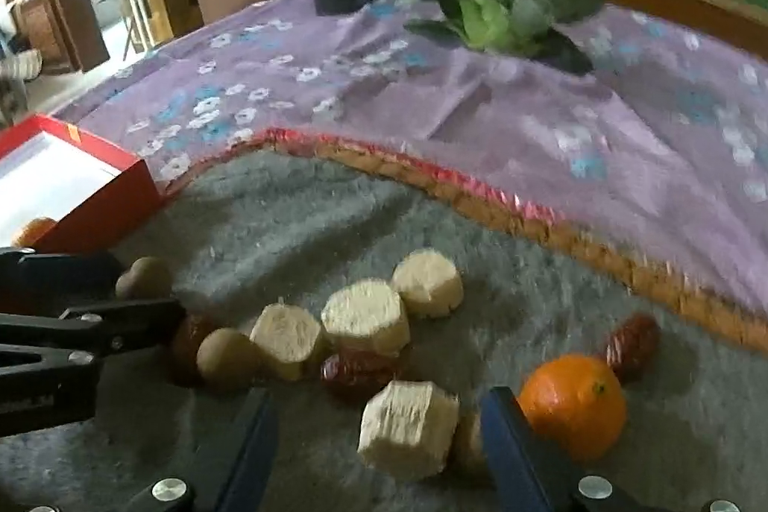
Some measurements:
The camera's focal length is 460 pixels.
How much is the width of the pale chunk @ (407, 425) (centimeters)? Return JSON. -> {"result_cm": 2.7}
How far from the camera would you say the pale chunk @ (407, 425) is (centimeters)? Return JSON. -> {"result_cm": 12.1}
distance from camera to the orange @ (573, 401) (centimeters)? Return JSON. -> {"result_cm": 11.5}
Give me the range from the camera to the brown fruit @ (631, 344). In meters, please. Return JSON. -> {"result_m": 0.140}
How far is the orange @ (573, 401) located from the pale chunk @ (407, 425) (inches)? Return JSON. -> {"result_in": 1.8}
